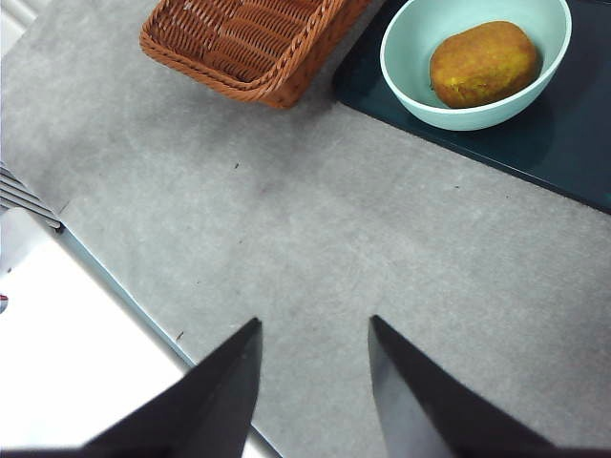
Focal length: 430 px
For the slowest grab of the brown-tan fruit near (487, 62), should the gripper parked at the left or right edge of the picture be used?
Left

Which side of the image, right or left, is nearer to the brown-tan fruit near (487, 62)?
Right

